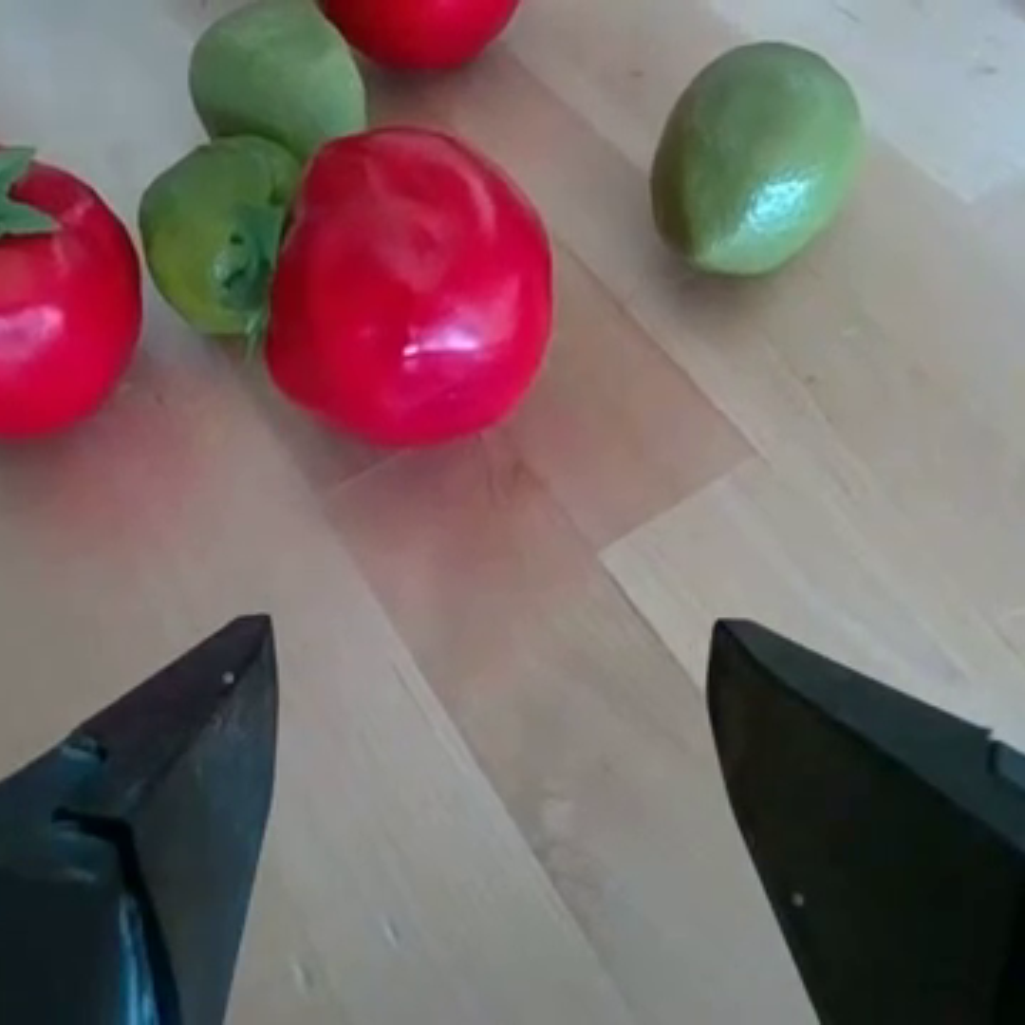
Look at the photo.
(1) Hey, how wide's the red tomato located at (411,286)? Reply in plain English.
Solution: A grasp on the red tomato located at (411,286) requires a jaw opening of about 0.058 m.
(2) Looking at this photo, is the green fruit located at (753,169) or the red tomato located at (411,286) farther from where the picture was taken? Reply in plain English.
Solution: As for the green fruit located at (753,169) and the red tomato located at (411,286), the farther away is the green fruit.
